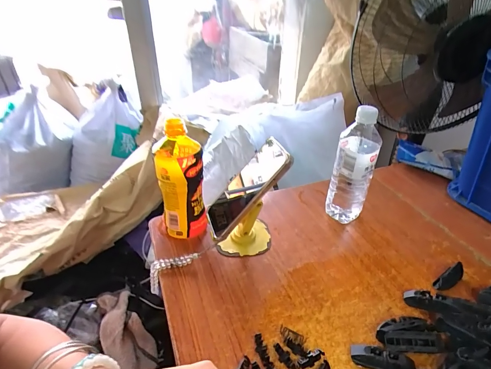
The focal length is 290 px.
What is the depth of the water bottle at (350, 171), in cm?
51.4
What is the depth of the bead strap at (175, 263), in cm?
43.2
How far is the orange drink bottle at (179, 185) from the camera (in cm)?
45.1
